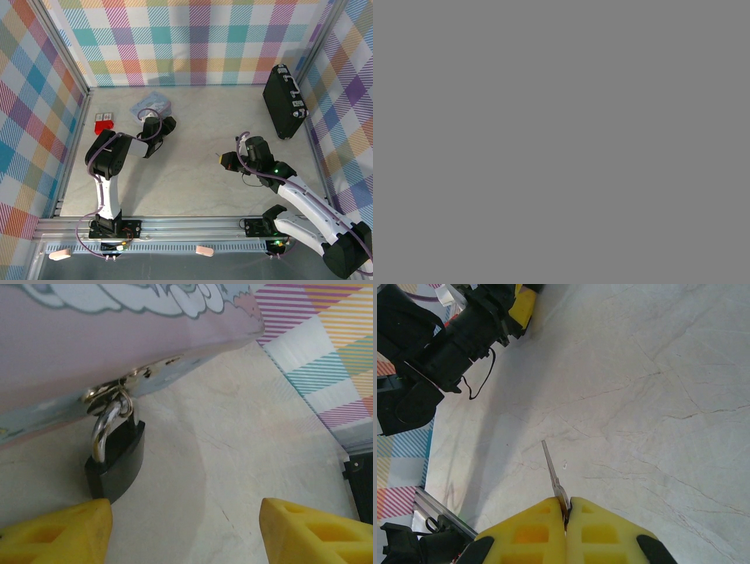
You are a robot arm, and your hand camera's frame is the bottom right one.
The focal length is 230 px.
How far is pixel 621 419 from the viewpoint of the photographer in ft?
0.835

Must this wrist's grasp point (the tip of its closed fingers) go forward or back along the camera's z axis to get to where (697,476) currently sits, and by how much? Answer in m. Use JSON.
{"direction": "forward", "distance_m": 0.106}

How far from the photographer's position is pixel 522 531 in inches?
2.81

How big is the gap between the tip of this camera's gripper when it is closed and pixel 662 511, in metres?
0.161

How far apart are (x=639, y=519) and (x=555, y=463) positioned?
12.9 centimetres

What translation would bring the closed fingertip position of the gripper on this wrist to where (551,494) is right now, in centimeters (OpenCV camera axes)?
(-1.4, 6.0, 22.0)

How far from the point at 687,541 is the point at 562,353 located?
26.7cm

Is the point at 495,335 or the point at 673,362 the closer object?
the point at 673,362

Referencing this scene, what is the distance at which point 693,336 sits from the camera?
21.4 centimetres

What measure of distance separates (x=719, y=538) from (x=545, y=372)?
0.283m

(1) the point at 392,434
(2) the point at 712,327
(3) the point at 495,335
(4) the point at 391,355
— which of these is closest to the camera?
(2) the point at 712,327

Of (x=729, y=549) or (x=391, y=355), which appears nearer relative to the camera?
(x=729, y=549)

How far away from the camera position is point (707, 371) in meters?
0.202

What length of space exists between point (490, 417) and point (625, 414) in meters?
0.281

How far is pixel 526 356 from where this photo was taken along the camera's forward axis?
38.9cm

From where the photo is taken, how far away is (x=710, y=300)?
8.15 inches

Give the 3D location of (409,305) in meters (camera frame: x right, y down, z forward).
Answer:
(-0.168, -0.132, 0.251)

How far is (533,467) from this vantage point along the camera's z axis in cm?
34.3

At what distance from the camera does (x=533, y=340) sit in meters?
0.379

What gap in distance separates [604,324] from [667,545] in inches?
9.92

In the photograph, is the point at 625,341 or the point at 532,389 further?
the point at 532,389

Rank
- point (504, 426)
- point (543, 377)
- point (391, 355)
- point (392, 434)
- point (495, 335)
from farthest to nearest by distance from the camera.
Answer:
point (504, 426), point (543, 377), point (495, 335), point (392, 434), point (391, 355)

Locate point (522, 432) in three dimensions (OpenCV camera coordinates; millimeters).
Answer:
(-61, 11, 371)

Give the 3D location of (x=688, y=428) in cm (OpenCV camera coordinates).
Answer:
(11.7, 0.3, 20.8)

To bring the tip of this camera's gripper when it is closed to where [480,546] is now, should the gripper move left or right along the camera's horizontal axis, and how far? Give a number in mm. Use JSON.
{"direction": "left", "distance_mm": 23}

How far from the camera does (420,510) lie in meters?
0.643

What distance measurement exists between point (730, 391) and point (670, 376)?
0.053 m
